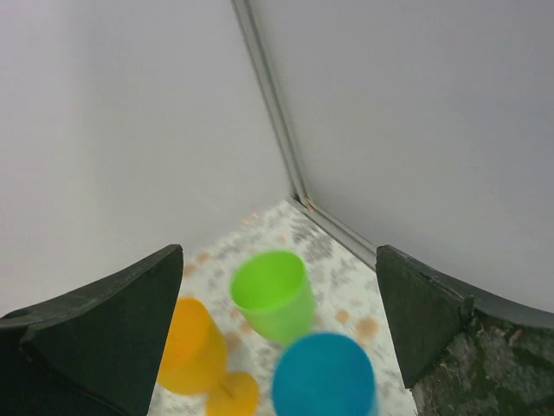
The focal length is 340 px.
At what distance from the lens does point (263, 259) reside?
38.3cm

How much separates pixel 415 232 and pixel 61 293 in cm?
61.4

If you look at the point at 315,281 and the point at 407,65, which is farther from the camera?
the point at 315,281

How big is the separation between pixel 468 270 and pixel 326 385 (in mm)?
237

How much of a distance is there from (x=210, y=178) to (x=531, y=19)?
1.740 ft

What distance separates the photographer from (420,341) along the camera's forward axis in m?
0.103

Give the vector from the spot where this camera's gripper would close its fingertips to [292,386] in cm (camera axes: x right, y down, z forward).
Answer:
(1.1, 13.0, 13.8)

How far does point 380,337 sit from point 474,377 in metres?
0.399

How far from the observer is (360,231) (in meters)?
0.621

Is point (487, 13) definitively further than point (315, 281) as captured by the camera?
No

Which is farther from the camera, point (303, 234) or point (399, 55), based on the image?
point (303, 234)

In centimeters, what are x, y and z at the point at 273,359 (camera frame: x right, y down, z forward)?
(-0.9, 20.1, 46.1)

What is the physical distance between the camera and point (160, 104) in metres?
0.558

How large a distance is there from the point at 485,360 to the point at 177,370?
0.292 metres

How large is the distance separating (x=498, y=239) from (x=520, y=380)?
0.351m

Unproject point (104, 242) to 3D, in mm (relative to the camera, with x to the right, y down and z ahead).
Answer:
(-318, 55, 609)

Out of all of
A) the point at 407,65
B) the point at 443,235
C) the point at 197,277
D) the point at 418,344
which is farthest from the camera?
the point at 197,277

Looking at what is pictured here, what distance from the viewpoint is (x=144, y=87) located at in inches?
21.08

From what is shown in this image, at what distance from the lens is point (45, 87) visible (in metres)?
0.474

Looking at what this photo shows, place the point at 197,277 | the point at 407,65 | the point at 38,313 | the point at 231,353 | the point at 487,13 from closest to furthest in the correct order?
the point at 38,313
the point at 487,13
the point at 407,65
the point at 231,353
the point at 197,277

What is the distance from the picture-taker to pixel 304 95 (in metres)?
0.551

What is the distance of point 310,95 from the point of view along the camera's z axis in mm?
535

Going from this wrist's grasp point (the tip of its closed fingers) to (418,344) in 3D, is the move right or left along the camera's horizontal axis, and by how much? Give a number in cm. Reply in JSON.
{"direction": "right", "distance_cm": 4.3}

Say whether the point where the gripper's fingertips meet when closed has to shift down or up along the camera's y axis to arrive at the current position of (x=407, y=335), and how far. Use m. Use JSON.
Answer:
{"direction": "down", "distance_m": 0.023}

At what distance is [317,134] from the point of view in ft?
1.900

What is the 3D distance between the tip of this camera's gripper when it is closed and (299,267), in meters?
0.219

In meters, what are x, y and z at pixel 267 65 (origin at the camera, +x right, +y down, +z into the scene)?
(-0.023, -0.256, 0.590)
